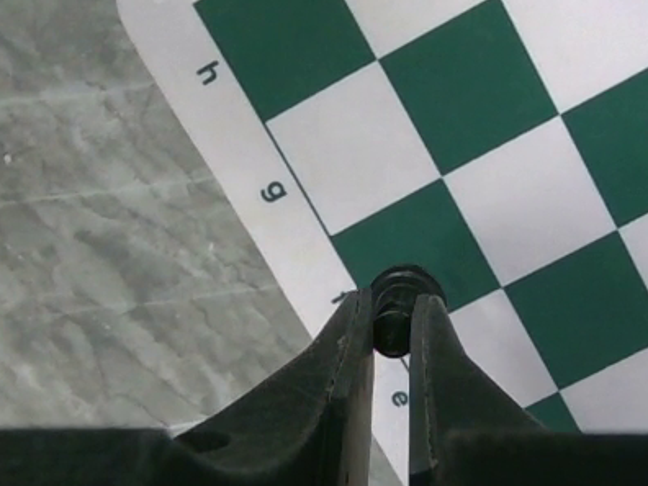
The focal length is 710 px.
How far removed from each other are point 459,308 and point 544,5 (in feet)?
0.292

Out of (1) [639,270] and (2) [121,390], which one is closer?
(1) [639,270]

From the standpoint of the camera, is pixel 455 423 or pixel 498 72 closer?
pixel 455 423

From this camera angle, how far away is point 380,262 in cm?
20.8

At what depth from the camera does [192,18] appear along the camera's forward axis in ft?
0.656

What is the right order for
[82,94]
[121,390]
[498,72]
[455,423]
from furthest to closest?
[121,390] → [82,94] → [498,72] → [455,423]

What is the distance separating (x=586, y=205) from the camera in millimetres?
195

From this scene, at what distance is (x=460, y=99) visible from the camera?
0.194 meters

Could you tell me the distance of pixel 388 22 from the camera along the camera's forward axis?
0.630ft

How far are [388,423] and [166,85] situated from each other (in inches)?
5.88

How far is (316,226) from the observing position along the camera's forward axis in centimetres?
20.9

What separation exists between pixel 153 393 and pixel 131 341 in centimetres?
1.8

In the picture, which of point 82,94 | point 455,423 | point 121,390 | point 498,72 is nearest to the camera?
point 455,423

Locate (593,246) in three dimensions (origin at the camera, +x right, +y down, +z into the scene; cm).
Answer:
(7.8, 0.1, 19.7)

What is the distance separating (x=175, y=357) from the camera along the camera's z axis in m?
0.226

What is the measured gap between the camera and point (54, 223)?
22.2 cm

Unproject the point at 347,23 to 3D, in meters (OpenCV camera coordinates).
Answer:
(0.007, -0.060, 0.194)

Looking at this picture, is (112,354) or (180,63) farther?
(112,354)

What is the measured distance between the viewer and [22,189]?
22.1 cm

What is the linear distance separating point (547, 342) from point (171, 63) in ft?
0.443

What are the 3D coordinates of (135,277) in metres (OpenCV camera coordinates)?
(-0.055, 0.010, 0.222)

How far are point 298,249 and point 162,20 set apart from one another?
7.4cm

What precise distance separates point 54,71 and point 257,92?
0.058 m
